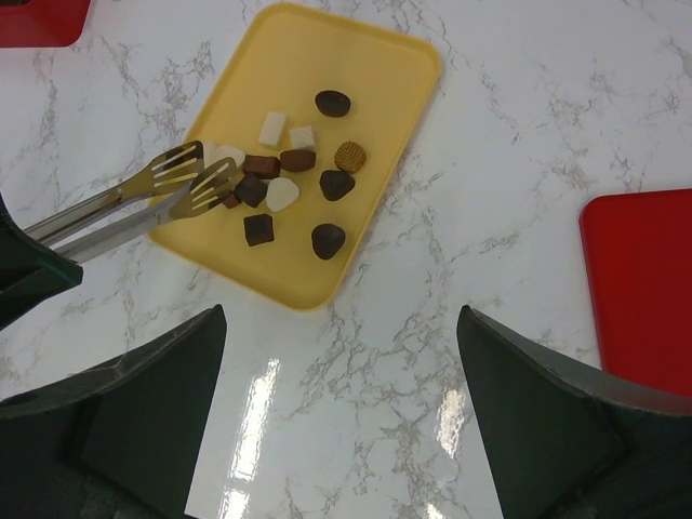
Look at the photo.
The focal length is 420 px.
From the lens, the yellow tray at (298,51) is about 46.5 cm away.
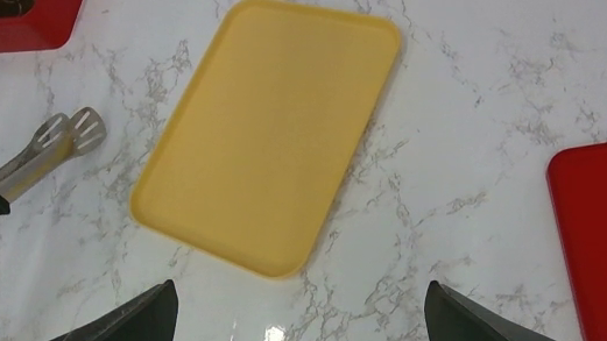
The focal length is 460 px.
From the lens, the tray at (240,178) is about 48.6 cm away.
